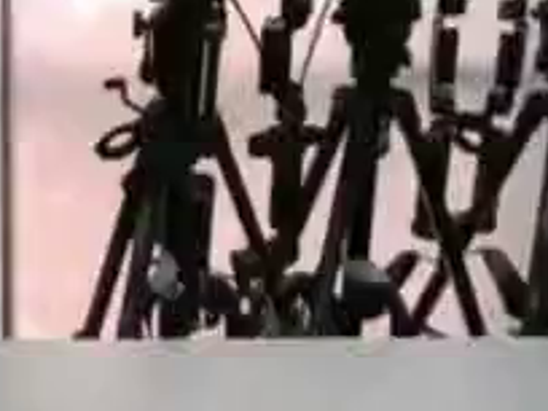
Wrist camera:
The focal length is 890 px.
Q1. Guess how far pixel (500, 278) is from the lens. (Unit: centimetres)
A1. It's 142.3 cm away.

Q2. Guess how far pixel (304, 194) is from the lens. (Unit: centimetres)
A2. It's 121.9 cm away.

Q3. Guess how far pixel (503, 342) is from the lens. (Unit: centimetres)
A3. It's 63.9 cm away.

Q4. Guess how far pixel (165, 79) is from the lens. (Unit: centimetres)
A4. It's 113.9 cm away.

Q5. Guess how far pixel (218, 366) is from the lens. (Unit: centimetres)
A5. It's 55.0 cm away.

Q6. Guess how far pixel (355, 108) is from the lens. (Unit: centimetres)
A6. It's 123.0 cm away.

